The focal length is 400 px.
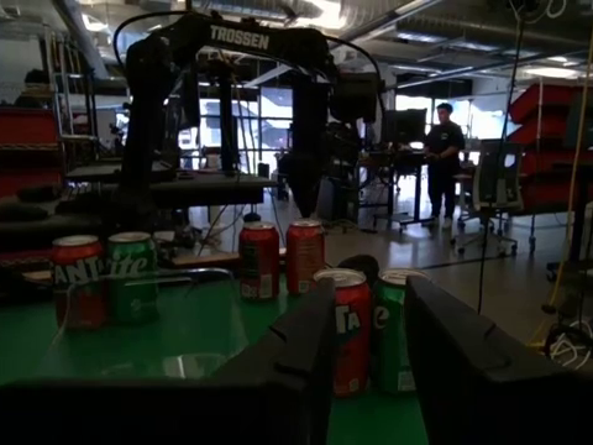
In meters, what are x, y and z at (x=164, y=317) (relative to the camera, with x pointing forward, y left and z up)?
(0.605, 0.193, -0.140)

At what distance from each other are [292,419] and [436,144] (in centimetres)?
474.5

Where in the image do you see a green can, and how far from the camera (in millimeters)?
(392, 333), 395 millimeters

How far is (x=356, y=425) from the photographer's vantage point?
0.372 m

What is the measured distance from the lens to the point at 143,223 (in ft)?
2.298

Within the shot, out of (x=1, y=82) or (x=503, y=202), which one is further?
(x=1, y=82)

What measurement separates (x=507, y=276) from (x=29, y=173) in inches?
134.36

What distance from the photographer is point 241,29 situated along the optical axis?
611mm

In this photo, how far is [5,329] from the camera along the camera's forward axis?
1.893 feet

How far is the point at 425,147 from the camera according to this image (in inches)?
178.95

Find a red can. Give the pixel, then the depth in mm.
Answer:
[350, 326], 391 mm

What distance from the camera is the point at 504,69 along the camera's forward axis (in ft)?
17.205

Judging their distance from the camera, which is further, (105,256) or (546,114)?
(546,114)

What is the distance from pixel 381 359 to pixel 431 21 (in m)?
5.251

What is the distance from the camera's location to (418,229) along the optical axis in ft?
15.428

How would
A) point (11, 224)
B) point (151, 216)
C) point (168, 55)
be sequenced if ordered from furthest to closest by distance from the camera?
point (11, 224) → point (151, 216) → point (168, 55)

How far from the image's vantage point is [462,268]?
3.308 m

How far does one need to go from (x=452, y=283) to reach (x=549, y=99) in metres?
1.796

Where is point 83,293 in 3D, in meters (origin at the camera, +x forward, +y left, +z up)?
(0.545, 0.280, -0.094)
